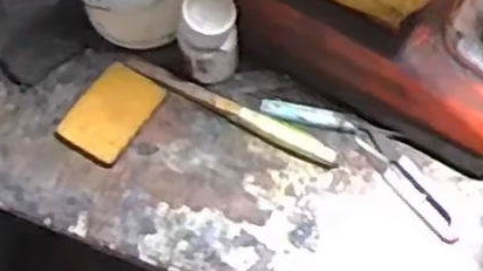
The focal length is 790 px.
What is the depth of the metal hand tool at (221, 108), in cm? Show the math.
Edge pixels: (123, 62), (336, 161)
Actual span across the line of sight: about 17.7 cm
Span in the image = sqrt((336 - 123)^2 + (161 - 62)^2) = 235 px
Depth = focal length * actual span / span in the image = 790 * 17.7 / 235 = 59.5 cm
